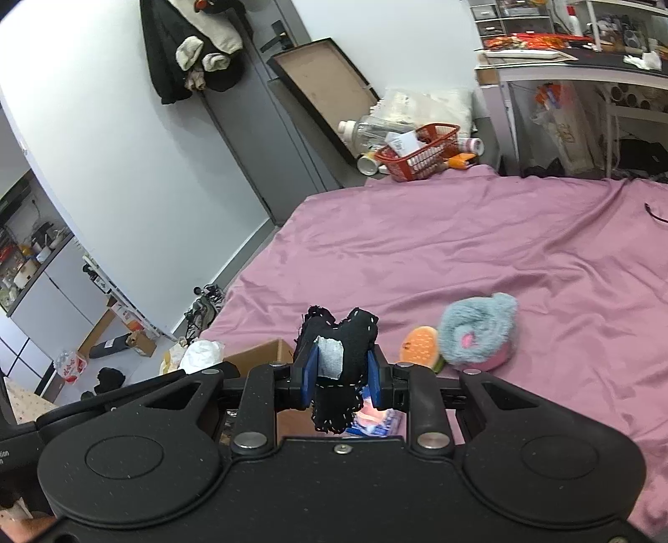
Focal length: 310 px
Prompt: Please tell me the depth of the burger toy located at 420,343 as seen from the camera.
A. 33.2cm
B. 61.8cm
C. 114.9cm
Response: A. 33.2cm

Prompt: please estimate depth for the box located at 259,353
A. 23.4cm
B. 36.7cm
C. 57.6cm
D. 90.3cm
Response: B. 36.7cm

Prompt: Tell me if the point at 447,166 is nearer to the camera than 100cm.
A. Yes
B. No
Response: A. Yes

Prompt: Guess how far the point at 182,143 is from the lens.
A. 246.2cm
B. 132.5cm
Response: B. 132.5cm

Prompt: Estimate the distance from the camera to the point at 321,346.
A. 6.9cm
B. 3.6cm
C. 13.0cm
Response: C. 13.0cm

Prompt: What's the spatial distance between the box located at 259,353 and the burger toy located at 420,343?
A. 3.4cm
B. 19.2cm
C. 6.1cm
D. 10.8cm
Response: B. 19.2cm

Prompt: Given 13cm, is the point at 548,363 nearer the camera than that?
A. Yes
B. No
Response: B. No

